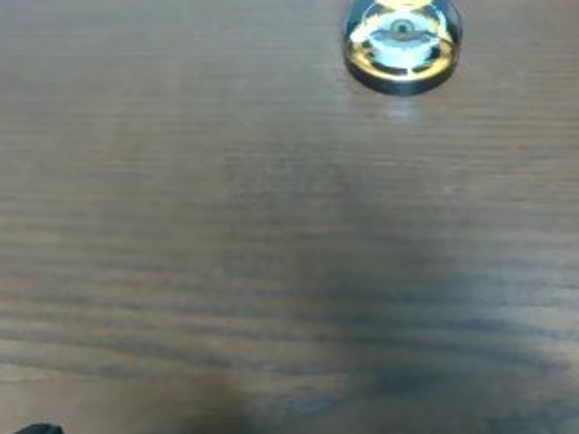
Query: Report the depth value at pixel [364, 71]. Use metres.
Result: approx. 0.24 metres
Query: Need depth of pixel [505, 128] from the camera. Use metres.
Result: approx. 0.23 metres
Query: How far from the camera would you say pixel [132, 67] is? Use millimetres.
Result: approx. 262 millimetres
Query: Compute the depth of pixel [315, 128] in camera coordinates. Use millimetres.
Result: approx. 236 millimetres
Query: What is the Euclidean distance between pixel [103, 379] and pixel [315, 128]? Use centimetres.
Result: approx. 11 centimetres
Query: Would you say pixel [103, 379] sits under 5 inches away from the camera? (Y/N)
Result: N
